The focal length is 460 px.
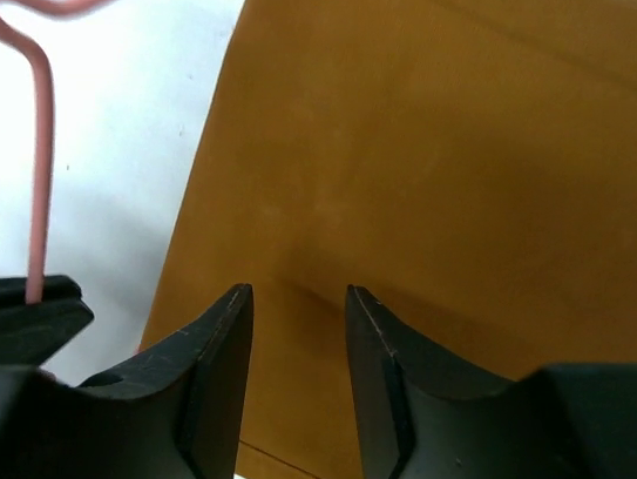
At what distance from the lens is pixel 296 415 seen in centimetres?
18.9

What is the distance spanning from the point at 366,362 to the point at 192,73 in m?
0.166

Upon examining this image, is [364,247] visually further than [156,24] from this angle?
No

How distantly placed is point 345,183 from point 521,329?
3.09 inches

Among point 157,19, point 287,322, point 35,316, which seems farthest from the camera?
point 157,19

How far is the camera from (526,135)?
152 millimetres

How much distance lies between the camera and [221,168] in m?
0.173

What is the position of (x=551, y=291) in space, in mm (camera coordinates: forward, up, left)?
(156, -17, -77)

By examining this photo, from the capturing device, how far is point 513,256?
0.157 meters

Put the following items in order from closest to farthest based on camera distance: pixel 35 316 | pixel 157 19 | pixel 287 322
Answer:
pixel 35 316 < pixel 287 322 < pixel 157 19

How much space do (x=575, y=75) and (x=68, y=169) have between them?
0.232 m

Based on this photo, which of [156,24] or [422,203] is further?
[156,24]

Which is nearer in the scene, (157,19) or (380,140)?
(380,140)

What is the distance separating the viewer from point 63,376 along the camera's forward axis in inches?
10.25

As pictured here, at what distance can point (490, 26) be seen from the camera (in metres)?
0.146

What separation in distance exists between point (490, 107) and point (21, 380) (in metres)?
0.153

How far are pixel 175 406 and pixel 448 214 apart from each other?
0.398 ft

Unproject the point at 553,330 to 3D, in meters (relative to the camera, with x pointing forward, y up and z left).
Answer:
(0.158, -0.030, -0.078)

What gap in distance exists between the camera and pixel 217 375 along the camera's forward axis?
9.0cm

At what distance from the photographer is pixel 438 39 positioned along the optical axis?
0.152 m

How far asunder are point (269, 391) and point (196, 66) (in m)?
0.148

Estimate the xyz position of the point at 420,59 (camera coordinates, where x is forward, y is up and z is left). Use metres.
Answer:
(0.156, 0.061, -0.034)

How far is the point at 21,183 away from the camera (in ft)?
0.815
